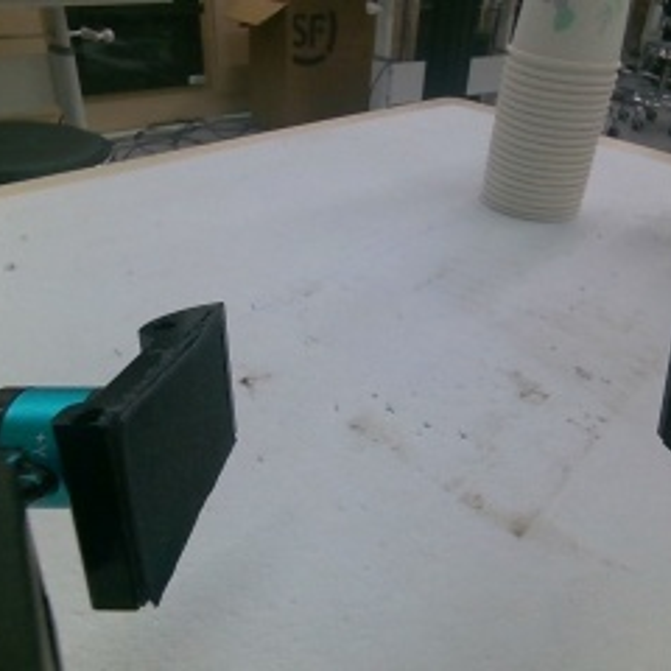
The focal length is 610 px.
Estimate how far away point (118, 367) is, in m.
0.245
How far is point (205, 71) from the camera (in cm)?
271.0
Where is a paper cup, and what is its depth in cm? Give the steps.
Position in the image: (568, 29)
Opposite edges: (515, 32), (622, 32)
Apparent size = 622 - 515 = 107 px
Actual size: about 6.3 cm
Distance from the camera = focal length * actual size / apparent size = 610 * 6.3 / 107 = 35.9 cm
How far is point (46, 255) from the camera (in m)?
0.317
